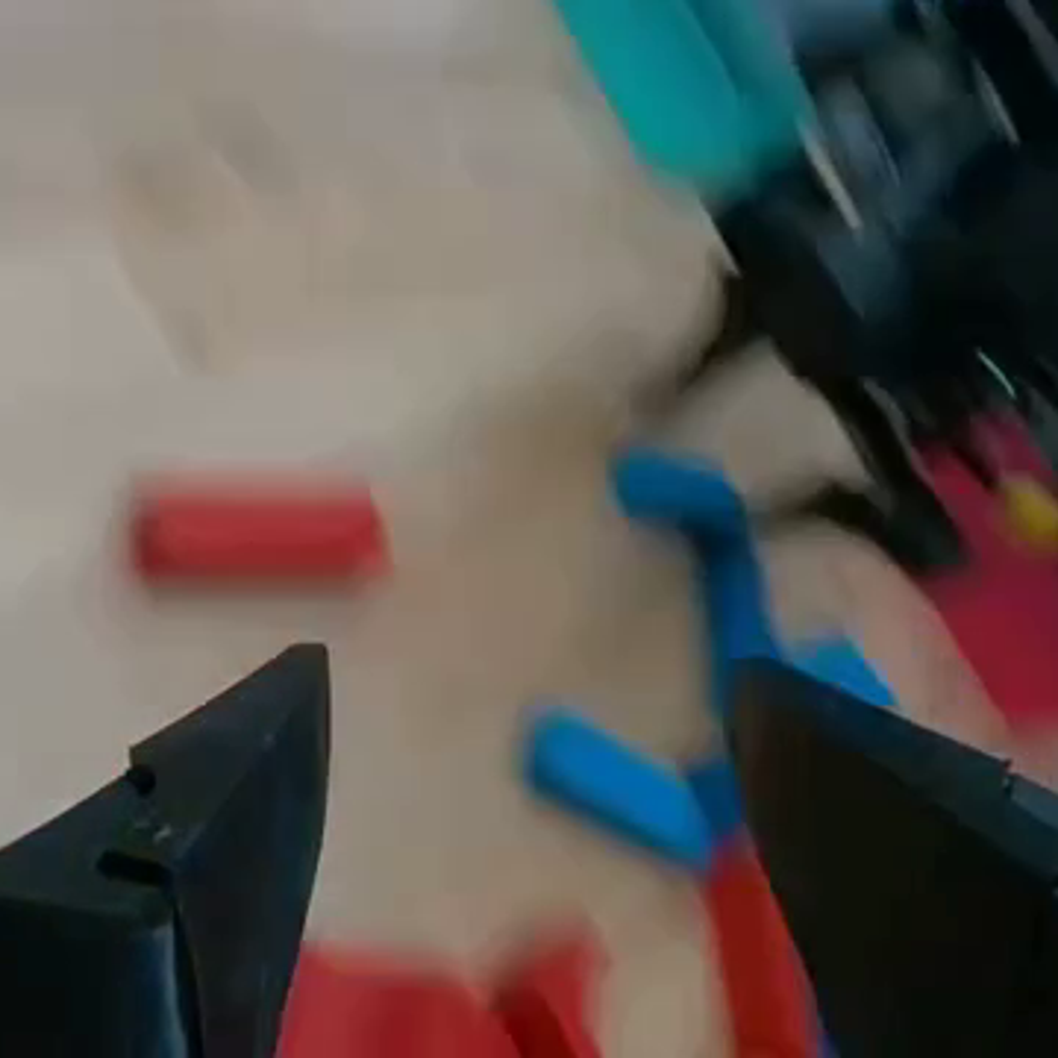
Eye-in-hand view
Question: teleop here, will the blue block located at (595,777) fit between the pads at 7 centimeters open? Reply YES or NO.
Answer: YES.

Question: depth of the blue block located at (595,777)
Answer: 32.5 centimeters.

